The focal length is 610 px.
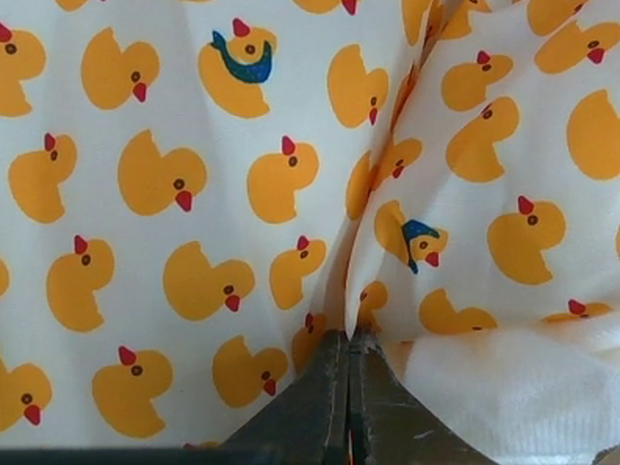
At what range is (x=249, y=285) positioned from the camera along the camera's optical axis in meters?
0.121

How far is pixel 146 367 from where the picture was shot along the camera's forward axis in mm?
117

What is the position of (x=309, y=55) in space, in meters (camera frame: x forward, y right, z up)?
(0.120, 0.000, 0.034)

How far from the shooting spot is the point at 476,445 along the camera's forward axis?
115mm

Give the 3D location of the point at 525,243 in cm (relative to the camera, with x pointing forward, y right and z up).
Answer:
(11.9, 4.3, -0.2)

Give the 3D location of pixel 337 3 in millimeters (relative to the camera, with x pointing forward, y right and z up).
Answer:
(121, 5, 44)

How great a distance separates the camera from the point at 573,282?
0.384 feet

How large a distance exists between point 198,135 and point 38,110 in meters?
0.029

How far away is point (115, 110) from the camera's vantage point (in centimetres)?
11.6

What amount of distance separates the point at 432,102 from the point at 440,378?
0.192 ft

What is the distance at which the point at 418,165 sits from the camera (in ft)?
0.417

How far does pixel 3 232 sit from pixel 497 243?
0.092 meters

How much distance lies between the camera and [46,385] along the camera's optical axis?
0.368 feet

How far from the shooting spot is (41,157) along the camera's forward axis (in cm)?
11.5

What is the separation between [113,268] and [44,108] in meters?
0.032

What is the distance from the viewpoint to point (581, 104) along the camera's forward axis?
120mm

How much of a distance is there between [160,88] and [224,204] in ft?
0.079
